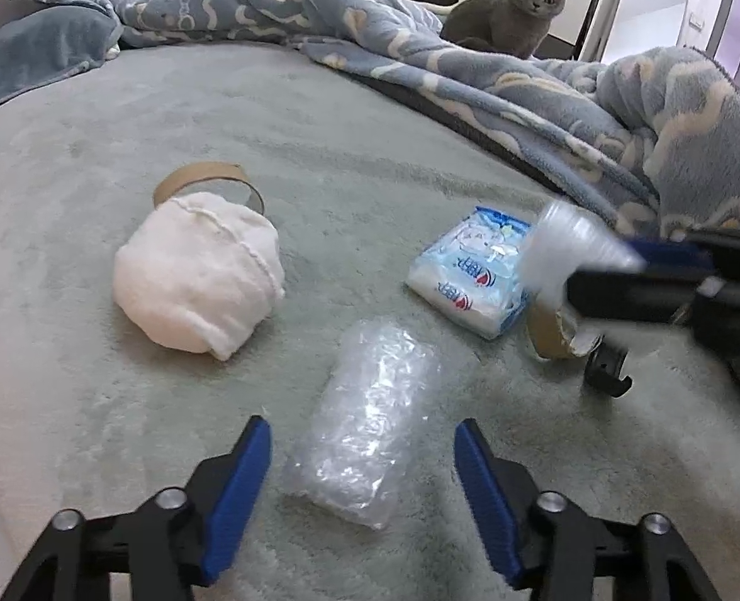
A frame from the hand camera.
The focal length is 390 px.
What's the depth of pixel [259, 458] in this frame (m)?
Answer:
0.098 meters
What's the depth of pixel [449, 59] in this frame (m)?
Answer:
0.423 meters
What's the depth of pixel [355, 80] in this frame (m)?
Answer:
0.505 meters
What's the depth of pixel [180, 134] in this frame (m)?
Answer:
0.289 meters
